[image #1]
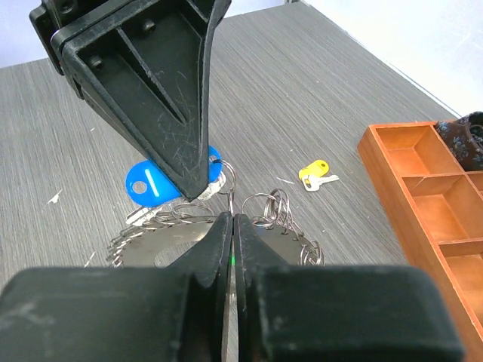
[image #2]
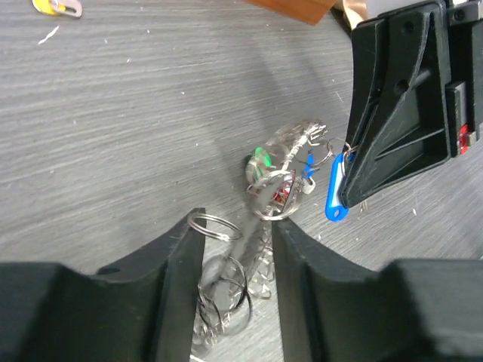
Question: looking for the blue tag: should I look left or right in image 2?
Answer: Right.

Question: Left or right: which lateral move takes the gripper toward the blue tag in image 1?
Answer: Left.

